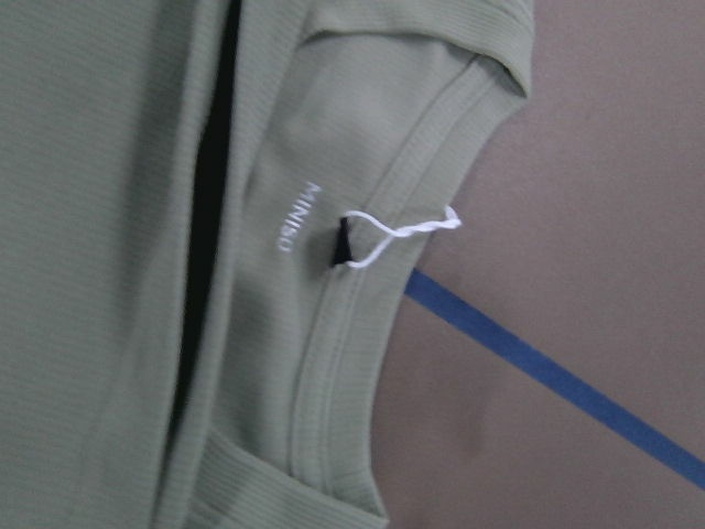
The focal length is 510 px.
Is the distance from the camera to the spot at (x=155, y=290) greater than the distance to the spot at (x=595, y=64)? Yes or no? no
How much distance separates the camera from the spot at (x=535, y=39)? Maybe 19.7 cm.
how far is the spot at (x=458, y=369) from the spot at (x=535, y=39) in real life Around 13.0 cm, point to point.
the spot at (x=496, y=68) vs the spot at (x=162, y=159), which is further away The spot at (x=496, y=68) lies farther out.
